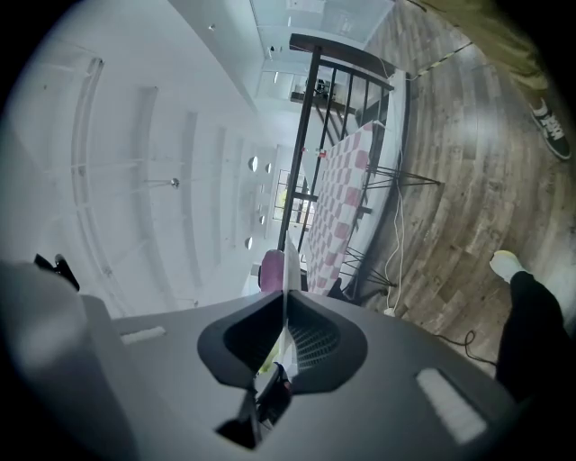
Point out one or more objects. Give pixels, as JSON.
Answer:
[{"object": "plate", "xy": [286, 266]}, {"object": "eggplant", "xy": [268, 271]}]

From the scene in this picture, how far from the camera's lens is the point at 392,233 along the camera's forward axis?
3.814 feet

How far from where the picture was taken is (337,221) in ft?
2.395

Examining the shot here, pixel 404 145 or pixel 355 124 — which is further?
pixel 355 124

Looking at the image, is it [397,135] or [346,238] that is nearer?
[346,238]

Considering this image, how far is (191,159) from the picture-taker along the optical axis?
9.872 feet

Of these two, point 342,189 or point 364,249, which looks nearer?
point 342,189

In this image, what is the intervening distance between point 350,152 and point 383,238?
1066mm

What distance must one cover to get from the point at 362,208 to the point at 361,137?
109.4 cm

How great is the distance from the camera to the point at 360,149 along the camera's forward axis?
1.832 ft

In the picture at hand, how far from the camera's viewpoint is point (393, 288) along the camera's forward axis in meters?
1.015

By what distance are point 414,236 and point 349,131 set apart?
8.437 ft

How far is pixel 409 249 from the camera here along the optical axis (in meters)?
0.928

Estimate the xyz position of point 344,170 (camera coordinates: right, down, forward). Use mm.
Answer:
(322, -330, 719)

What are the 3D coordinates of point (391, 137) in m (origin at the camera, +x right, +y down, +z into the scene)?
(1.154, -1.019, 1.144)

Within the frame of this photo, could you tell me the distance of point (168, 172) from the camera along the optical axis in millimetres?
2415

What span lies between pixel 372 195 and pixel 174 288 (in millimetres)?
4582

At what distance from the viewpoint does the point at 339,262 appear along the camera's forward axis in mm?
780
